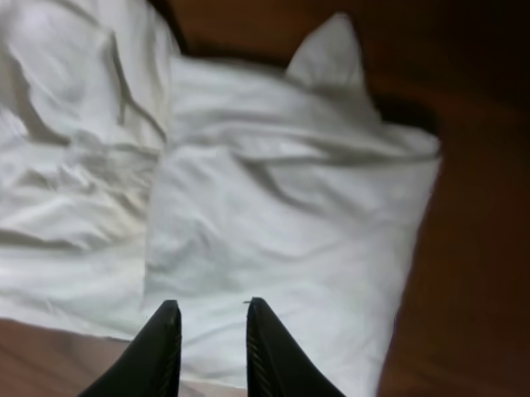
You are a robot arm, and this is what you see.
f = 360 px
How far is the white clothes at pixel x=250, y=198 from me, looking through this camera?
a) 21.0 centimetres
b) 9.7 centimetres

a)

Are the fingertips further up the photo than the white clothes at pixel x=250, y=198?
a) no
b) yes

a)

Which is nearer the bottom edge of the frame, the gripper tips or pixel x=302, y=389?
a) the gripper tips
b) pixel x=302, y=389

b)

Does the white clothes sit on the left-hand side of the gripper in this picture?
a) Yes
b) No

b)

